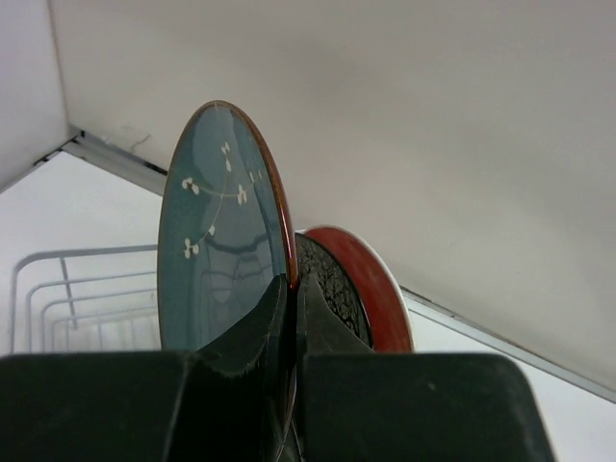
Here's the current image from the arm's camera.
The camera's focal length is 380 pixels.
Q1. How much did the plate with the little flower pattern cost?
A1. I can't tell its price from the photo.

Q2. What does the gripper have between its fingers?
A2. A grey-blue plate with small pale flowers

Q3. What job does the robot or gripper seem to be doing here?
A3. Handling plates at a rack

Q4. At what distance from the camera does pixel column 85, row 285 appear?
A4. ~429 mm

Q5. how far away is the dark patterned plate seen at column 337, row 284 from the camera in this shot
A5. ~294 mm

